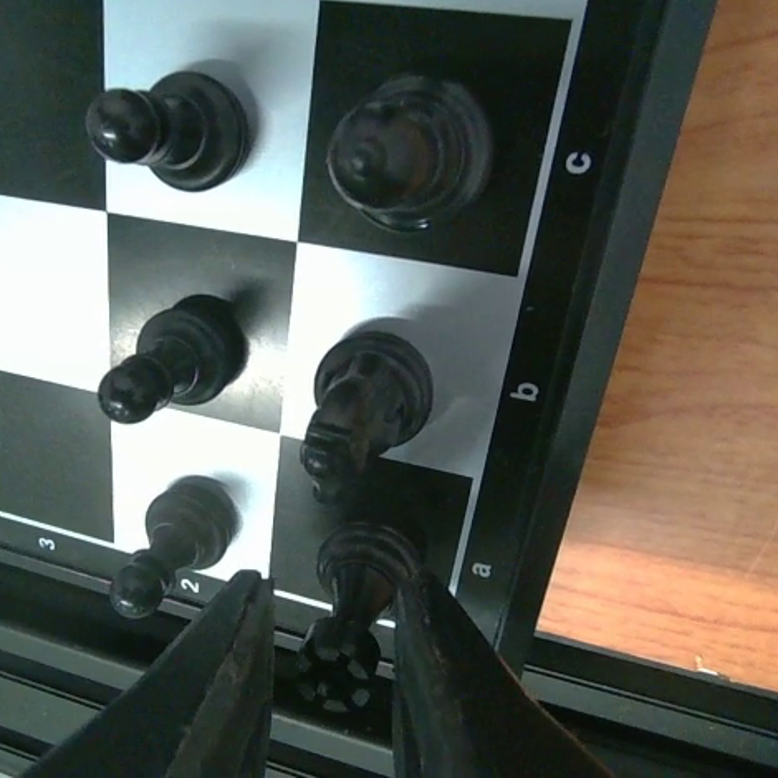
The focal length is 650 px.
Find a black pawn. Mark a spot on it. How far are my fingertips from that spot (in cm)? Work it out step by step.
Where the fingertips would meet: at (340, 609), depth ≈ 9.5 cm
Black pawn: at (191, 522), depth ≈ 11.0 cm
Forward = object depth - fingertip depth = 11.0 - 9.5 = 1.5 cm
Right of the fingertips ≈ -2.5 cm
Down from the fingertips ≈ -1.0 cm
Distance = sqrt(forward^2 + right^2 + down^2) = sqrt(1.5^2 + (-2.5)^2 + (-1.0)^2) = 3.1 cm
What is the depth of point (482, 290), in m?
0.091
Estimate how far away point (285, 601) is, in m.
0.119
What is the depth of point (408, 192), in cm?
6.0
